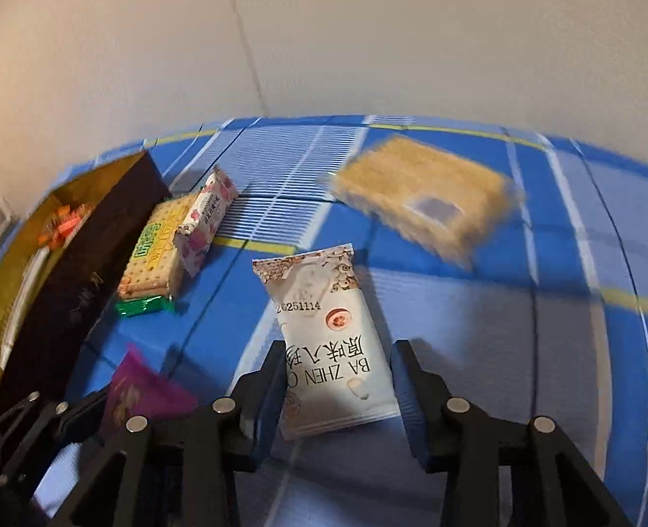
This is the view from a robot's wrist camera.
Which is closest to the camera between point x=303, y=370 and point x=291, y=250?
[A] point x=303, y=370
[B] point x=291, y=250

A

Give me the depth of point x=505, y=51.
[A] 10.9 cm
[B] 19.8 cm

B

How far is point x=334, y=47 from me, looking through this camera?
[A] 26.0 cm
[B] 37.9 cm
[C] 55.3 cm

A

What's the straight distance from point x=140, y=350 over to point x=303, y=370?
[A] 2.0 cm
[B] 3.5 cm
[C] 11.0 cm
[D] 6.2 cm

C

Relative to the camera, is point x=118, y=150 nearer than point x=591, y=337?
[A] Yes
[B] No

B

Compute the depth of point x=140, y=350 in camera coordinates.
[A] 66.2 cm
[B] 31.7 cm
[C] 15.1 cm
[D] 138.3 cm

C

What is the distance between point x=291, y=250 and point x=334, y=47, measured point to point?
[A] 23.9 cm
[B] 46.7 cm
[C] 91.2 cm

A

